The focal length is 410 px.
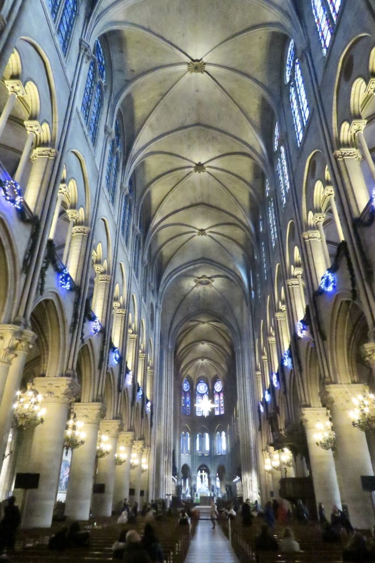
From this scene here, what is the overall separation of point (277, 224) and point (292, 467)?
42.2 ft

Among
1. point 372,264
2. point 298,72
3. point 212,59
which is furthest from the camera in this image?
point 212,59

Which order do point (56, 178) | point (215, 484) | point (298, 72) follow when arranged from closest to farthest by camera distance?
point (56, 178) → point (298, 72) → point (215, 484)

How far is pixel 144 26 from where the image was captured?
748 inches

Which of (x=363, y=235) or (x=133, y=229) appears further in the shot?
(x=133, y=229)

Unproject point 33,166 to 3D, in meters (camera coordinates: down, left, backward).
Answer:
(-3.36, 4.51, -12.09)

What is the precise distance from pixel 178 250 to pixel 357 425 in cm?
2597

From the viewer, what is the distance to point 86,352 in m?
16.2

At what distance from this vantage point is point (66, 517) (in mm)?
14148

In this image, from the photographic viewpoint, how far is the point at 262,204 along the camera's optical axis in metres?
26.5

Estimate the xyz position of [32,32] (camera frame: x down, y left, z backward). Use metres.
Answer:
(-6.69, 4.17, -11.12)

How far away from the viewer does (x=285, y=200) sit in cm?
1984

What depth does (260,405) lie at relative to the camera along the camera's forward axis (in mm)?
30156

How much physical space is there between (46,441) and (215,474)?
5295 centimetres

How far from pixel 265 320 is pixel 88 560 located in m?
22.6

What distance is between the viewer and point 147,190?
90.8ft

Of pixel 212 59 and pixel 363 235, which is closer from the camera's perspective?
pixel 363 235

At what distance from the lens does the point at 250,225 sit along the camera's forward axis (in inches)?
1164

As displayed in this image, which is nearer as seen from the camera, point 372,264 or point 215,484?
point 372,264

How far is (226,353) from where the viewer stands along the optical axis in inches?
2137

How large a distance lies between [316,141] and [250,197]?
1423 cm

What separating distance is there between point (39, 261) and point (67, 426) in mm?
8016

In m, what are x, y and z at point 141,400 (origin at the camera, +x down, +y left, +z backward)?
(7.83, 3.06, -27.23)
